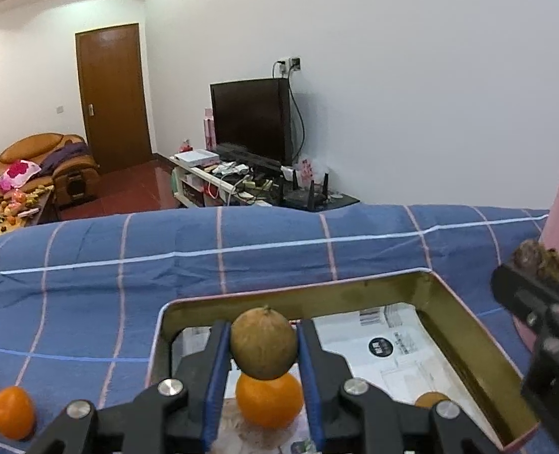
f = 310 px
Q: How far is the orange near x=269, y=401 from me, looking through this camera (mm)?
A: Depth: 143 millimeters.
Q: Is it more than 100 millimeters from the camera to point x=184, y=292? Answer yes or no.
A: Yes.
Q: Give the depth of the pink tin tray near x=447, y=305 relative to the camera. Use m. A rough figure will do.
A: 0.20 meters.
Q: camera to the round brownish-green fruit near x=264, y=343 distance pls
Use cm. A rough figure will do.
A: Estimated at 10 centimeters.
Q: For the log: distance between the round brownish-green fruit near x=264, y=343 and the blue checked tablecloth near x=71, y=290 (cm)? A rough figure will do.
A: Around 22 centimeters.
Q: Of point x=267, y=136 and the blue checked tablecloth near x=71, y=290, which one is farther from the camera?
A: The farther one is point x=267, y=136.
